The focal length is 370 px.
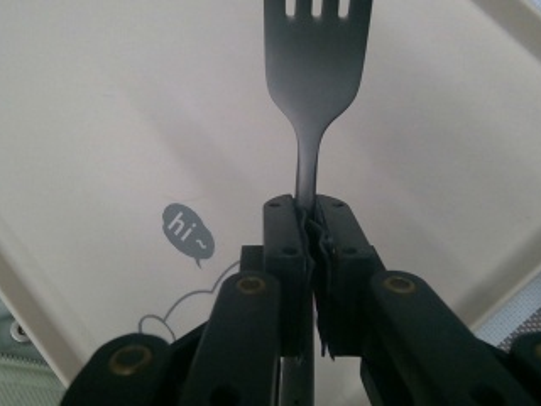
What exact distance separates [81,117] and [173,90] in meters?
0.051

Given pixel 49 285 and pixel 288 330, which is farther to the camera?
pixel 49 285

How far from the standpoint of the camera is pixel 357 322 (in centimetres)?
7.8

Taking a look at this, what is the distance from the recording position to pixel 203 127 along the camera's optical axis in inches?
7.22

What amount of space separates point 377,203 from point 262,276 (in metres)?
0.109

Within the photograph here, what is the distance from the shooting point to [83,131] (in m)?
0.191

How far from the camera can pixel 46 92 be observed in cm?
19.6

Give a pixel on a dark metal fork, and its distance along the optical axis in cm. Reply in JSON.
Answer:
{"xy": [316, 76], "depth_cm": 9.8}

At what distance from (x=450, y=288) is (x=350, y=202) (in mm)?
58

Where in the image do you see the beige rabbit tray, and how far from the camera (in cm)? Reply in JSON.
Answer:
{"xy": [81, 127], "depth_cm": 19.1}

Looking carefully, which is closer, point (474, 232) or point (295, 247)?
point (295, 247)

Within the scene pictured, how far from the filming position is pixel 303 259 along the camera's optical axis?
0.079 metres

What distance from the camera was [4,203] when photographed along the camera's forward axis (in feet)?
0.630

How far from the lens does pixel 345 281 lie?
0.077 m

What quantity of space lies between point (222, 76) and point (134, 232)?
89mm

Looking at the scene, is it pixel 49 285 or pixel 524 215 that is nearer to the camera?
pixel 524 215

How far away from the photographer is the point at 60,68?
0.196 m

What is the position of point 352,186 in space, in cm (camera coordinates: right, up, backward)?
(3.8, 0.7, -17.2)

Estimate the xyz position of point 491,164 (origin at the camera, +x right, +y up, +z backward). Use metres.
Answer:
(0.100, 0.017, -0.166)
